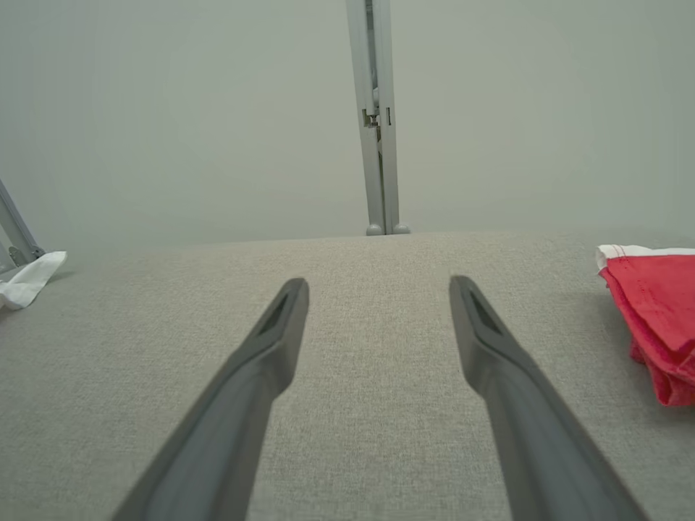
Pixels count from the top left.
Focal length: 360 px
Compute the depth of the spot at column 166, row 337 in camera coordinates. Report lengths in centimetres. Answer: Approximately 34.4 centimetres.
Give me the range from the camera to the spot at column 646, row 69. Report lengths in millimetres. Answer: Approximately 622 millimetres.
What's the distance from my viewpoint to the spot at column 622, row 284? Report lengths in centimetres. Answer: Approximately 26.1 centimetres.
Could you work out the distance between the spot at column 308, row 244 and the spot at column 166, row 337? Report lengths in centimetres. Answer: Approximately 21.7 centimetres.
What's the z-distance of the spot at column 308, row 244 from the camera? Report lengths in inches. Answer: Approximately 19.7 inches.
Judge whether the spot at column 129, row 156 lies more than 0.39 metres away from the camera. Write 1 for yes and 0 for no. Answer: 1
